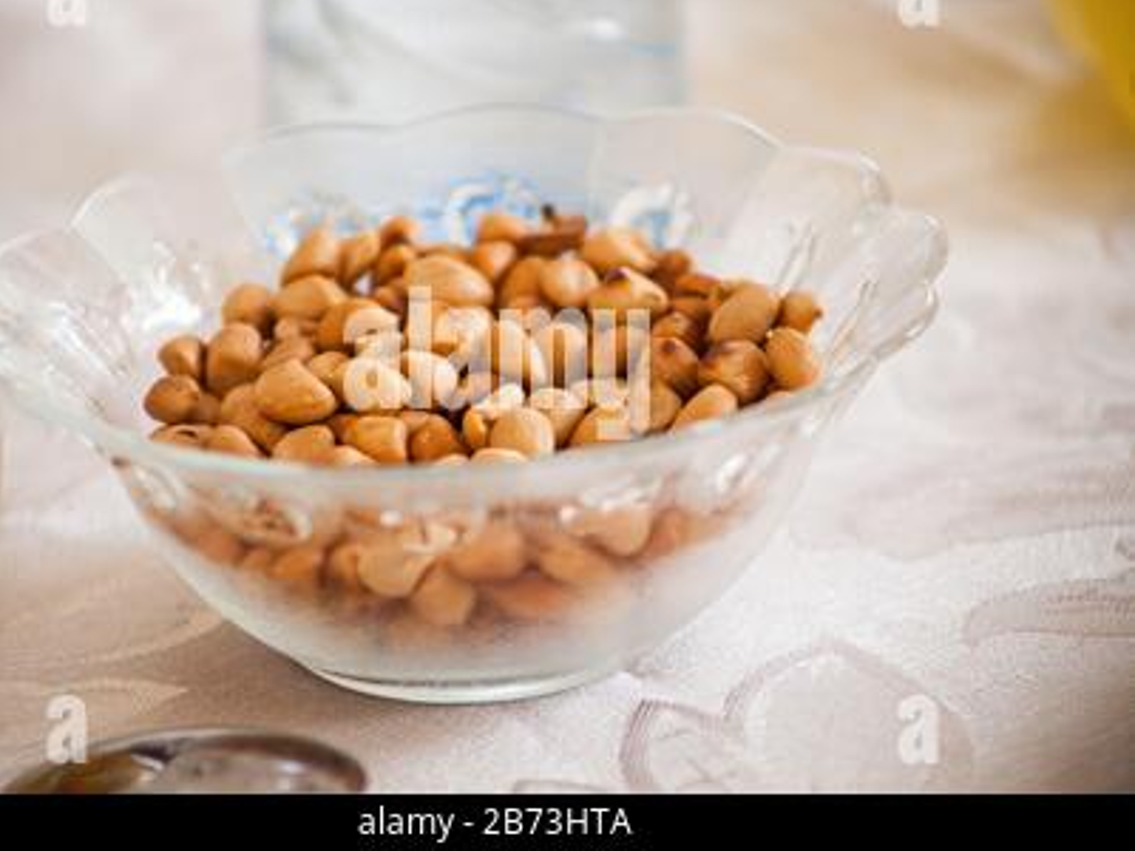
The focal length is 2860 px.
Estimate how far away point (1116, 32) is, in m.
0.503
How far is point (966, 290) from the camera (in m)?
0.490
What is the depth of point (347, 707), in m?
0.379
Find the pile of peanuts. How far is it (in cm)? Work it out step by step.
Position in the image: (475, 395)
Endpoints: (163, 441), (810, 344)
Apparent size = √((810 − 163)² + (441 − 344)²) = 654 px
True size ≈ 8.9 cm
Depth = focal length × true size / apparent size = 2860 × 8.9 / 654 = 38.9 cm
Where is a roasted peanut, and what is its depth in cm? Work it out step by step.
Position in the image: (449, 282)
Endpoints: (407, 268), (492, 296)
Apparent size = √((492 − 407)² + (296 − 268)²) = 89 px
True size ≈ 1.3 cm
Depth = focal length × true size / apparent size = 2860 × 1.3 / 89 = 41.8 cm
